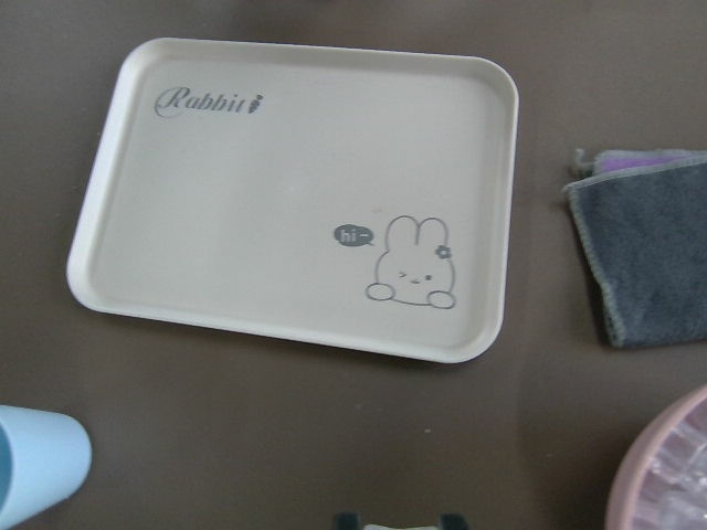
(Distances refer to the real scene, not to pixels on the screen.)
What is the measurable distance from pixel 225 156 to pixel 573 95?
0.852 feet

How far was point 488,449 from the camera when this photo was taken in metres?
0.318

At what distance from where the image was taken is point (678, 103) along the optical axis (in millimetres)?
356

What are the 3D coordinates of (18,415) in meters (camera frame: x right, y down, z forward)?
(-0.196, 0.089, 0.295)

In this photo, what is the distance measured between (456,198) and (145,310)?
0.235 m

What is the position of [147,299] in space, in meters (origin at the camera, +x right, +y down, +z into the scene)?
(-0.150, 0.026, 0.369)

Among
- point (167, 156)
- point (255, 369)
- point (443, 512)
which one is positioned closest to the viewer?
point (443, 512)

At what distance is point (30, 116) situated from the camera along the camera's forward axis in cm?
42.2

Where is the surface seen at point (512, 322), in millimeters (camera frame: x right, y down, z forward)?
(103, 39, 335)

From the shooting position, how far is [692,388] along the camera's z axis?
312mm

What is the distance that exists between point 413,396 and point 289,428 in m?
0.084

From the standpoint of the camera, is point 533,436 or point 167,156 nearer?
point 533,436

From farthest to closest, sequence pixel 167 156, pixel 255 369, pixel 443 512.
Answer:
pixel 167 156
pixel 255 369
pixel 443 512

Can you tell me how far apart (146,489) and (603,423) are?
29.6cm

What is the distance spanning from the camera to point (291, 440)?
334mm

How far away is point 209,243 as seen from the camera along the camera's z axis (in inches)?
14.72

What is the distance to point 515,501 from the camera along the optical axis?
1.013ft

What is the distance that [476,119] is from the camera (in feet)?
1.218

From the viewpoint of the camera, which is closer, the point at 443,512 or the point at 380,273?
the point at 443,512

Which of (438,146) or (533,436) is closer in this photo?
(533,436)

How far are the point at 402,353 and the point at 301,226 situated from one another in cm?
11.7

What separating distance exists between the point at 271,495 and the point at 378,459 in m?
0.073

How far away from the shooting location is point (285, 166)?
38.1cm
